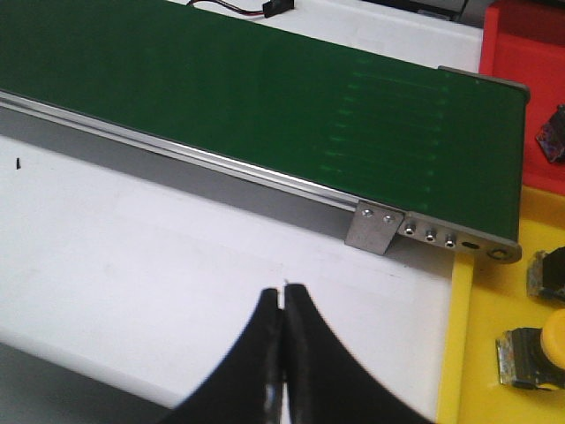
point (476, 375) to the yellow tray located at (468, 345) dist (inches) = 0.8
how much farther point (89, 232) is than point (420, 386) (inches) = 2.1
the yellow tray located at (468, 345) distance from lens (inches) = 12.8
